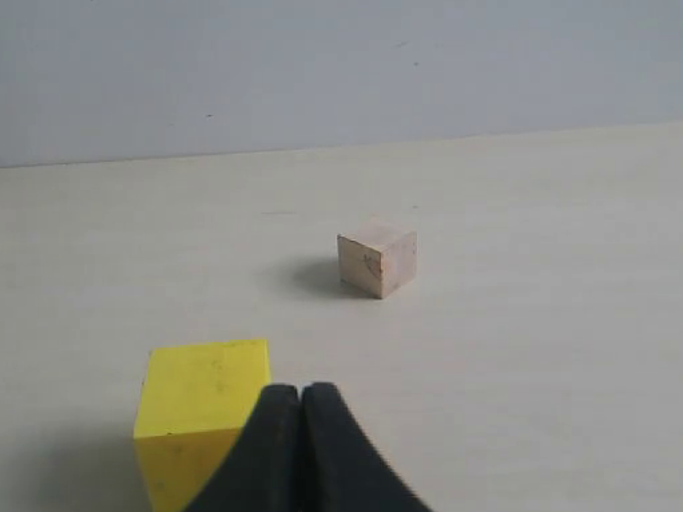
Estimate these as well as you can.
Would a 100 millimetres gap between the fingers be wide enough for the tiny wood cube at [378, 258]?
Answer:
Yes.
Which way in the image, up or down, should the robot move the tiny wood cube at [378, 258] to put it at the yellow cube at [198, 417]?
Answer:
Down.
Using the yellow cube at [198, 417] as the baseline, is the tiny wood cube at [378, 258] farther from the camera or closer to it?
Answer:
Farther.
